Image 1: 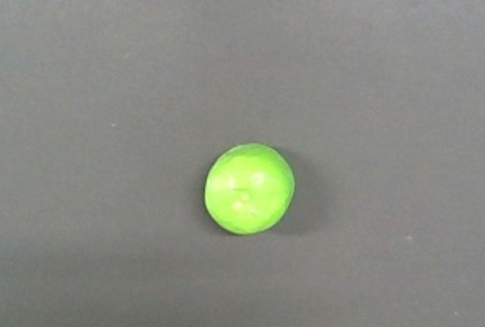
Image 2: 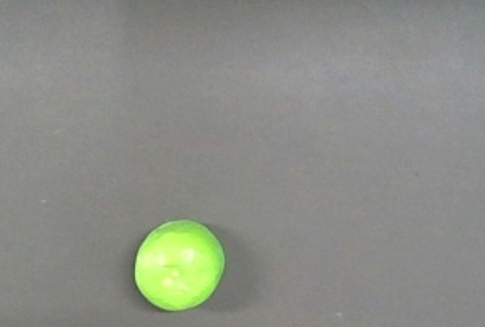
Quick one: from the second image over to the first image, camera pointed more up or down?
down

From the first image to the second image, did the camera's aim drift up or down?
up

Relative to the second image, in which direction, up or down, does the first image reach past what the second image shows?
down

